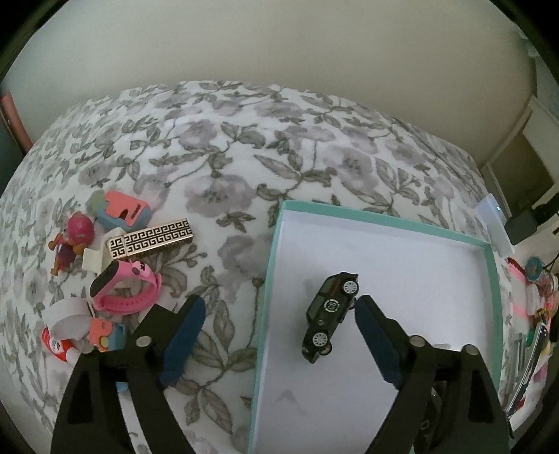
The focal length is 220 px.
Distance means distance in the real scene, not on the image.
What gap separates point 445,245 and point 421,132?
0.273m

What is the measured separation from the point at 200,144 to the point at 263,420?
1.011 ft

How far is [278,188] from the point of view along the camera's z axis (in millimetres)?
224

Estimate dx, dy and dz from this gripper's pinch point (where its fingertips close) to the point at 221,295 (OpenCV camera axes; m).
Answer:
(-0.048, 0.012, 0.041)

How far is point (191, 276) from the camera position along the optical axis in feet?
0.580

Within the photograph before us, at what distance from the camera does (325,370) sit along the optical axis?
0.148 meters

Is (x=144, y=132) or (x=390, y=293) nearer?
(x=390, y=293)

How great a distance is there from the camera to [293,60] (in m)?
0.312

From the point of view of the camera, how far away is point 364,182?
0.786 feet

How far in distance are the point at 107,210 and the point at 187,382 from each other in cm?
19.1

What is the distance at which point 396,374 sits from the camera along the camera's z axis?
0.062 metres

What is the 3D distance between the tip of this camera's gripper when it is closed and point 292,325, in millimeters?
49

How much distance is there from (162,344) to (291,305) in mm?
119

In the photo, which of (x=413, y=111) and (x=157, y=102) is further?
(x=413, y=111)

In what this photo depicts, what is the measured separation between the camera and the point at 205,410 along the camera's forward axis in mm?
126

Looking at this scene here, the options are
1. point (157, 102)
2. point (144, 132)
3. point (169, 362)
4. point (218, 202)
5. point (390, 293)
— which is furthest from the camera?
point (157, 102)

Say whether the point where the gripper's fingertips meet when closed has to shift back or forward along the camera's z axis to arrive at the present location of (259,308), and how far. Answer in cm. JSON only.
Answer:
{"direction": "forward", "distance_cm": 4.0}

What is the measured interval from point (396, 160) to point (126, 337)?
0.390m

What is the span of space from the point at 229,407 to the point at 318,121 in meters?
0.366

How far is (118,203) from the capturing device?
0.596 feet

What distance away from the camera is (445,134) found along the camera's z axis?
34.5cm

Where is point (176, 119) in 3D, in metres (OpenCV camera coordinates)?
(-0.163, -0.193, 0.275)

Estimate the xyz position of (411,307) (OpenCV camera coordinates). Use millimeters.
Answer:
(130, 66, 174)

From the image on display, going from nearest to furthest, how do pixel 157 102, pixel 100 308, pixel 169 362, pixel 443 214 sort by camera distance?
1. pixel 169 362
2. pixel 100 308
3. pixel 443 214
4. pixel 157 102

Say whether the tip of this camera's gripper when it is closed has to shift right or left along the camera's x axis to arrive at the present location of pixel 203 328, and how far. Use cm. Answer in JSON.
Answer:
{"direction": "left", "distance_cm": 6.1}

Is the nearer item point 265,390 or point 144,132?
point 265,390

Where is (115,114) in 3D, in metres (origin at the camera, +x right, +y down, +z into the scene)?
(-0.345, -0.265, 0.296)
